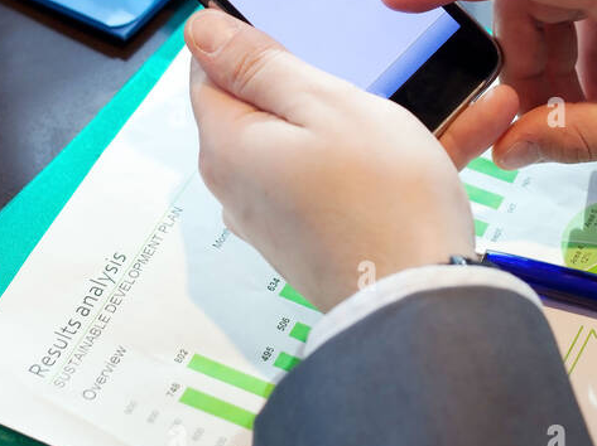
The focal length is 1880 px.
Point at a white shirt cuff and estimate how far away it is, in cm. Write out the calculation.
Pixel: (405, 289)
Opposite edges: (307, 339), (510, 274)
Size in the image = sqrt((510 - 307)**2 + (339 - 274)**2) = 213 px
Actual size ~ 5.2 cm
Depth = focal length * actual size / size in the image = 1880 * 5.2 / 213 = 45.9 cm
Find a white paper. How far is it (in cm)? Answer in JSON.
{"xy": [525, 219], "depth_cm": 52.4}
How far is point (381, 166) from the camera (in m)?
0.469
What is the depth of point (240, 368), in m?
0.497
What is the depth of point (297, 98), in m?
0.482
